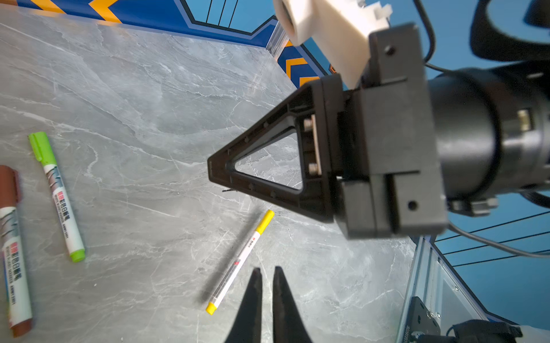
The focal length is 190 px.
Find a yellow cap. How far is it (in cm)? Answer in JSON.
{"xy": [268, 215], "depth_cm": 29.7}
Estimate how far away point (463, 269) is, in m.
0.508
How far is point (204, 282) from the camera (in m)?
0.224
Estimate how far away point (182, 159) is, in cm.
28.6
